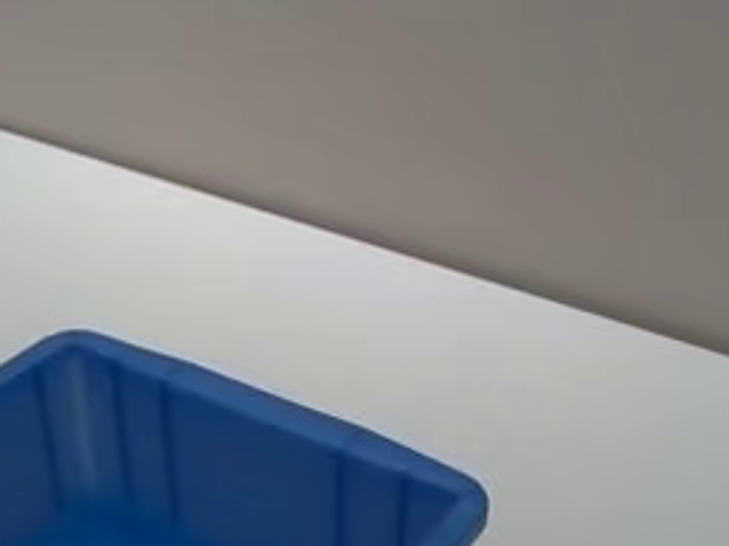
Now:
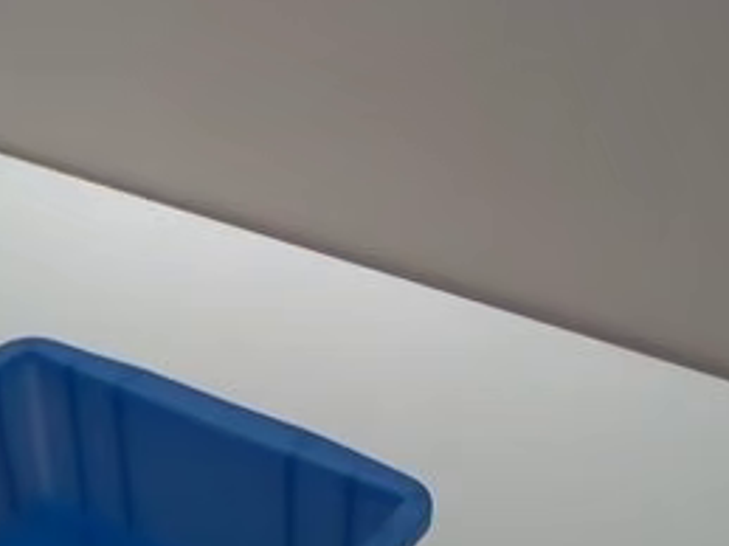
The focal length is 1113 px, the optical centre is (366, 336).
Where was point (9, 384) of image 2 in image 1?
[54, 378]
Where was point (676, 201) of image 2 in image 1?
[728, 188]
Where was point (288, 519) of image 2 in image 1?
[338, 516]
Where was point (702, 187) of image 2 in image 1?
out of view
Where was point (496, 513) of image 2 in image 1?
[546, 509]
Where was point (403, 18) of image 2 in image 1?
[447, 2]
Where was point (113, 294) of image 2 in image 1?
[152, 284]
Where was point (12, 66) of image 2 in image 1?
[47, 53]
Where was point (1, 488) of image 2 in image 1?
[46, 483]
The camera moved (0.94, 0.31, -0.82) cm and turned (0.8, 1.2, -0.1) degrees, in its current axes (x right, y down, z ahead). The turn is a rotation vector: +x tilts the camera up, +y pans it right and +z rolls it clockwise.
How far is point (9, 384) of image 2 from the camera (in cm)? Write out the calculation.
In image 1: (54, 378)
Lens distortion: small
Without the rotation = (54, 378) rotated by (-0.8, -1.2, 0.1) degrees = (28, 393)
Shift in x = 28 - 9 = 19 px
Pixels from centre = 28 - 366 = -338 px
Depth = (focal length * move right - pixels from centre * move ahead) / shift = (1113 * 0.94 - (-338) * (-0.82)) / 19 = (1046.22 - 277.16) / 19 = 769.06 / 19 = 40.5 cm
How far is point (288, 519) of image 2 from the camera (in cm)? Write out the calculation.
In image 1: (338, 516)
Lens distortion: small
Without the rotation = (338, 516) rotated by (-0.8, -1.2, 0.1) degrees = (314, 532)
Shift in x = 314 - 288 = 26 px
Pixels from centre = 314 - 366 = -52 px
Depth = (focal length * move right - pixels from centre * move ahead) / shift = (1113 * 0.94 - (-52) * (-0.82)) / 26 = (1046.22 - 42.64) / 26 = 1003.58 / 26 = 38.6 cm
